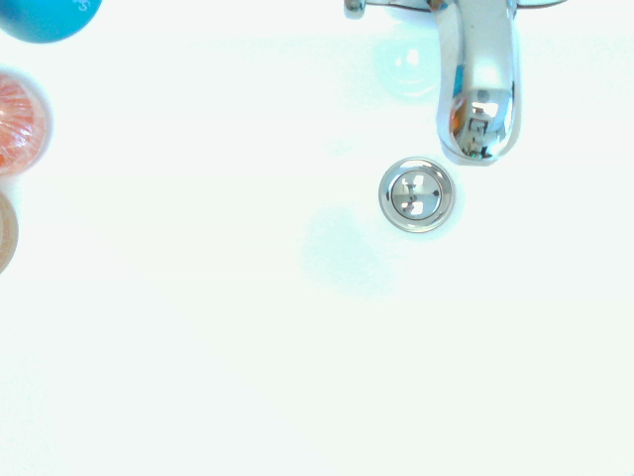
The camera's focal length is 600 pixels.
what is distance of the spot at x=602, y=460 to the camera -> Depth: 48.8 centimetres.
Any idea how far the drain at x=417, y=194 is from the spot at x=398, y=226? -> roughly 3.1 centimetres
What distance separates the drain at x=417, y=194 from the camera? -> It's 49.8 centimetres away.
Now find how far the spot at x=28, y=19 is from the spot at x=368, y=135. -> About 31.0 centimetres apart.
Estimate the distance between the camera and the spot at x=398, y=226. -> Maybe 50.2 centimetres.
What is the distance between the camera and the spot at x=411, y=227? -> That's 49.9 centimetres.
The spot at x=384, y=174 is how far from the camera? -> About 50.7 centimetres.
